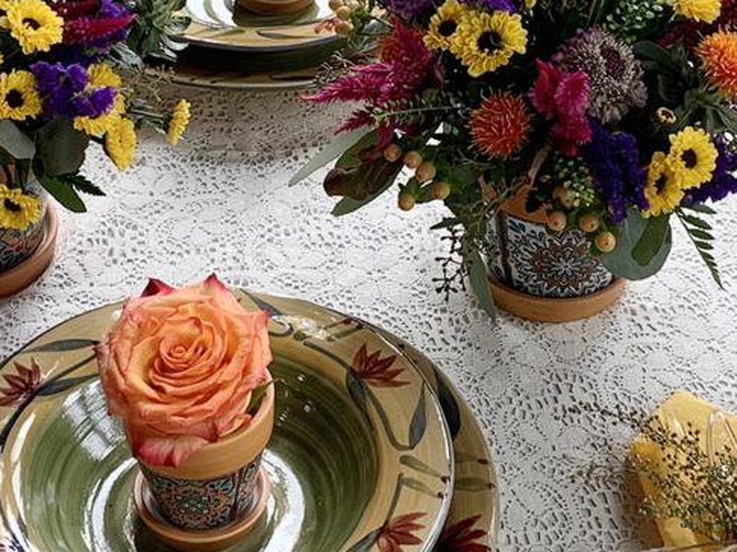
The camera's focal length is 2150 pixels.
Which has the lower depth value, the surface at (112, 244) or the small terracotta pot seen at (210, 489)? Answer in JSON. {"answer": "small terracotta pot seen at (210, 489)"}
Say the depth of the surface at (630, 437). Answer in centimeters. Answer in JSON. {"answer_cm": 112.1}
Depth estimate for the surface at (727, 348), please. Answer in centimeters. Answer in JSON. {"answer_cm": 116.8}
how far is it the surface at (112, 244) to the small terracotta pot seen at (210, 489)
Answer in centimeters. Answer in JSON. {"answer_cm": 28.2}
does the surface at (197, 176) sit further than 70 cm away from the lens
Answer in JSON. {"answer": true}
